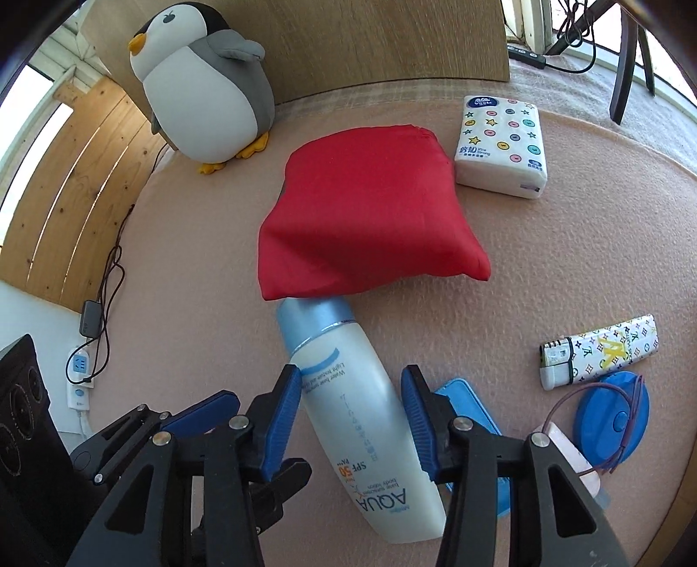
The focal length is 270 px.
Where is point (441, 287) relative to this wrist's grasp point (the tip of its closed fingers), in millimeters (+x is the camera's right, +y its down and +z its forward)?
(46, -45, 7)

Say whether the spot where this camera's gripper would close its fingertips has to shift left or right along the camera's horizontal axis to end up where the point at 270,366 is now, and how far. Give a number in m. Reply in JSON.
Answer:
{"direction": "left", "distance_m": 0.052}

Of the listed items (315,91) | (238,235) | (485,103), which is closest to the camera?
(485,103)

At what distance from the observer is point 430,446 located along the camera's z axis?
0.231 ft

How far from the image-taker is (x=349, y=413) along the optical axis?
0.106 m

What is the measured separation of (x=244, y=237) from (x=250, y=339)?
3.42 inches

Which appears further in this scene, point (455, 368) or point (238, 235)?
point (238, 235)

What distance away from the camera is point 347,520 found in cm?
12.0

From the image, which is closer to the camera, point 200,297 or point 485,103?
point 485,103

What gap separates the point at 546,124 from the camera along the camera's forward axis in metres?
0.130

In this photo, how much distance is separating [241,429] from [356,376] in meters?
0.054

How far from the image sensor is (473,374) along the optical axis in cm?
11.9

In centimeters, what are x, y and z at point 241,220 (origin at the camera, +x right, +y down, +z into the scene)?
(-9.5, -7.2, 21.5)

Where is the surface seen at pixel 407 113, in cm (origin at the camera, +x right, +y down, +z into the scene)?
(4.7, -15.6, 17.9)

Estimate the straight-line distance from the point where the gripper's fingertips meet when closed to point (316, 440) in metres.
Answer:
0.048

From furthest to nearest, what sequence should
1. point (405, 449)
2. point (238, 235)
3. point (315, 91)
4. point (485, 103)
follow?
1. point (315, 91)
2. point (238, 235)
3. point (485, 103)
4. point (405, 449)

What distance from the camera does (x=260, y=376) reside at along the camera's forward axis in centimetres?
16.6

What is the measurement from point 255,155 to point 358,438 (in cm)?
27.0

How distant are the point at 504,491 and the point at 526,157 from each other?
0.170 meters

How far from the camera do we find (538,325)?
11.1 cm

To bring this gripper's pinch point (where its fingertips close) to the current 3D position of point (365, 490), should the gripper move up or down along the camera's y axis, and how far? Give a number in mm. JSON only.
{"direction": "down", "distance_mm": 44}

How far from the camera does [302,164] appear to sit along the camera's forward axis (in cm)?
13.9

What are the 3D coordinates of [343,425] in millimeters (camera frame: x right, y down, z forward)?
(-3, 50, 105)

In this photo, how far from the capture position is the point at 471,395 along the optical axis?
11.4 cm

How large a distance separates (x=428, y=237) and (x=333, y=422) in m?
0.085

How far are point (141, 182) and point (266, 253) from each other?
1.749 feet
